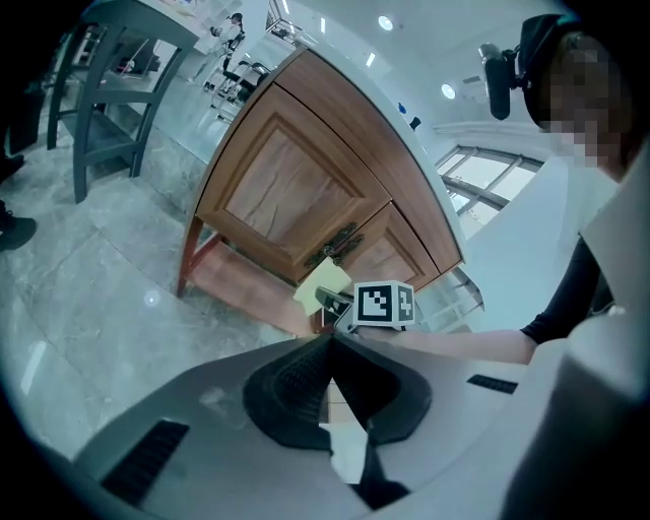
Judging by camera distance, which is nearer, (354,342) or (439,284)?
(354,342)

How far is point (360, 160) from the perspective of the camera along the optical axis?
216 mm

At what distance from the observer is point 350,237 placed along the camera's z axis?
0.299 metres

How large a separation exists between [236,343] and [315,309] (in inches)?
16.41

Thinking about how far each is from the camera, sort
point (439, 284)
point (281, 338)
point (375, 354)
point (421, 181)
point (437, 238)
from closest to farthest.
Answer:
point (375, 354) < point (421, 181) < point (437, 238) < point (281, 338) < point (439, 284)

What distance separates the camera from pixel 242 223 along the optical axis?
28.1 cm

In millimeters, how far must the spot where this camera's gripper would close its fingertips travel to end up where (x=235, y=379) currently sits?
79

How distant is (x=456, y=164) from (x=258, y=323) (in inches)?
241.50

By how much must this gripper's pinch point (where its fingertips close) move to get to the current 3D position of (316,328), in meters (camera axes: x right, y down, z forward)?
(-0.059, 0.251, 0.541)

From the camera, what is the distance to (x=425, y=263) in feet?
1.136

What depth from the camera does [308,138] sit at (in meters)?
0.196

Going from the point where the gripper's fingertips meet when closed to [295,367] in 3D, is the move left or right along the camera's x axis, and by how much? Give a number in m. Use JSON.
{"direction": "left", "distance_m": 0.025}

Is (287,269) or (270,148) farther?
(287,269)

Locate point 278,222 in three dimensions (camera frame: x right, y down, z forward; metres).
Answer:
(-0.095, -0.073, 0.285)

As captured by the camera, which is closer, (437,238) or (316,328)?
(437,238)

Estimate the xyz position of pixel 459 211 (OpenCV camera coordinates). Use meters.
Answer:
(3.046, -1.129, 2.832)

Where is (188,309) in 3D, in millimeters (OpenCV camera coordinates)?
(-510, 179, 434)

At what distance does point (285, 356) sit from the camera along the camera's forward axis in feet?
0.234

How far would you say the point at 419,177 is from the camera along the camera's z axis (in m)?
0.227

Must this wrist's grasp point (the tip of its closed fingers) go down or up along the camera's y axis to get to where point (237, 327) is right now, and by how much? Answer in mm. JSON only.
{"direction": "down", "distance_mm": 215}

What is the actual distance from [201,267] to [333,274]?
463mm

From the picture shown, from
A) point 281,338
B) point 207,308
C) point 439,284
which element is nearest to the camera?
point 207,308

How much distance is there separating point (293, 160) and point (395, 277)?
0.352 m

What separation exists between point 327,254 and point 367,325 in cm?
15.2

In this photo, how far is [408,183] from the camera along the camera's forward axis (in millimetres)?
235

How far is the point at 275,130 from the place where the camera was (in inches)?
7.42

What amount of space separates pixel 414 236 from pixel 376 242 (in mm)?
86
